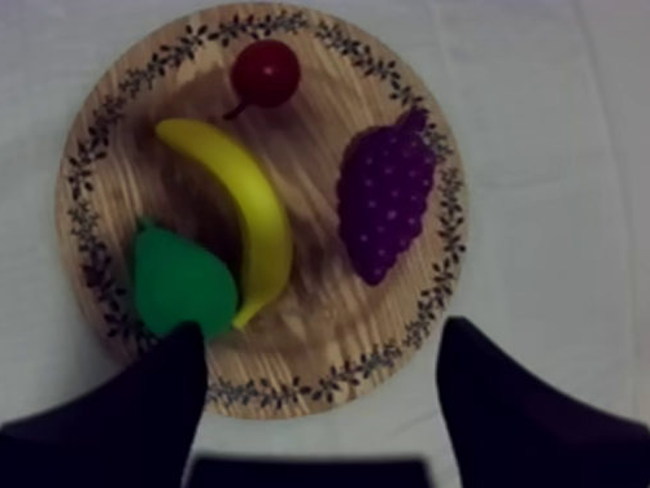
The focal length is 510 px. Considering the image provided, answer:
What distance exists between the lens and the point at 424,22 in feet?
1.299

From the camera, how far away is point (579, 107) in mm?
454

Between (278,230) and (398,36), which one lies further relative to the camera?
(398,36)

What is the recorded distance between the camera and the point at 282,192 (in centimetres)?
36.0

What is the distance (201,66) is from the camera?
337 mm

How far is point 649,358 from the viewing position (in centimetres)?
47.9

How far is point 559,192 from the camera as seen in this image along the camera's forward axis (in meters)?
0.443

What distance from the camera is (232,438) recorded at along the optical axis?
1.133ft

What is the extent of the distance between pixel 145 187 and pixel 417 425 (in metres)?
0.281

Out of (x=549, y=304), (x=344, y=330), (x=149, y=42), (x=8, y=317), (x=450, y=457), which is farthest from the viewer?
(x=549, y=304)

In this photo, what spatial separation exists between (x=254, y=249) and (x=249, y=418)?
0.397ft

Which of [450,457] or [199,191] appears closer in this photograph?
[199,191]

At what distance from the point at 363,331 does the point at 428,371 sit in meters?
0.073

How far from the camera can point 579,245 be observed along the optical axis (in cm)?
45.3

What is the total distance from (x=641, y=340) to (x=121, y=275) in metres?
0.532

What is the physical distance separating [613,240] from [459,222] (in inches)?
8.29

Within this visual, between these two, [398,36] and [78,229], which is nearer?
[78,229]

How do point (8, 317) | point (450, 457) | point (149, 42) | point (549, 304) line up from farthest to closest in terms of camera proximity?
point (549, 304) → point (450, 457) → point (149, 42) → point (8, 317)

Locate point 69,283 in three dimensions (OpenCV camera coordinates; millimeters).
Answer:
(-173, 26, 308)

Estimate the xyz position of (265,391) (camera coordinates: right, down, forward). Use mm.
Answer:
(-43, 104, 345)

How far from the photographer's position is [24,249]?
29.9 centimetres

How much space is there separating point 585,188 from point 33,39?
0.505 m

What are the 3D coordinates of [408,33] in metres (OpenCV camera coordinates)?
(0.068, -0.176, 0.390)
